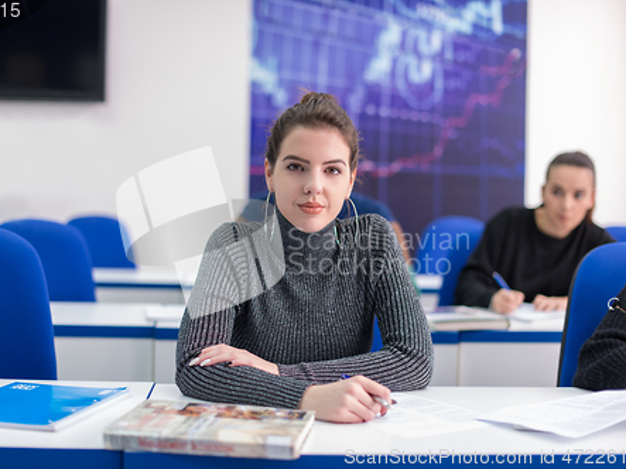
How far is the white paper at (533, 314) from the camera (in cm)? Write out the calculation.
Edge pixels: (516, 308), (563, 317)
Real size ~ 15.6 cm
Apparent size = sqrt((563 - 516)**2 + (317 - 308)**2) = 48 px
Focal length ~ 580 px
Distance = focal length * real size / apparent size = 580 * 15.6 / 48 = 188.5 cm
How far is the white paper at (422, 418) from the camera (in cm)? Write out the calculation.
Edge pixels: (393, 398), (488, 424)
Real size ~ 14.5 cm
Apparent size = sqrt((488 - 393)**2 + (424 - 398)**2) = 98 px
Distance = focal length * real size / apparent size = 580 * 14.5 / 98 = 85.8 cm
